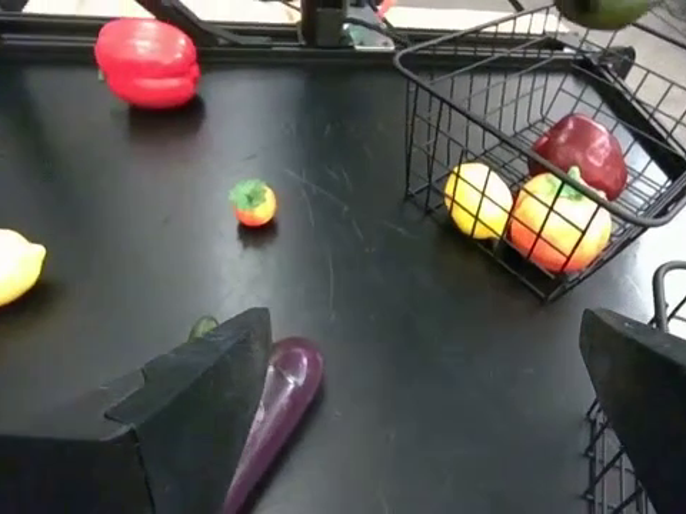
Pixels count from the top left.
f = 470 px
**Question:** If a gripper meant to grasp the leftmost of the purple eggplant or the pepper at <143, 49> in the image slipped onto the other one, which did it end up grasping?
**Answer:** the purple eggplant

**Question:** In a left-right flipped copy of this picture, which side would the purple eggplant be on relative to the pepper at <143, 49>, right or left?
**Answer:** left

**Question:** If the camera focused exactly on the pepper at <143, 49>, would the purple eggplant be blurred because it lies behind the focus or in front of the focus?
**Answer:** in front of the focus

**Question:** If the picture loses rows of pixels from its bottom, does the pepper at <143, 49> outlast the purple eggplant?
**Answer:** yes

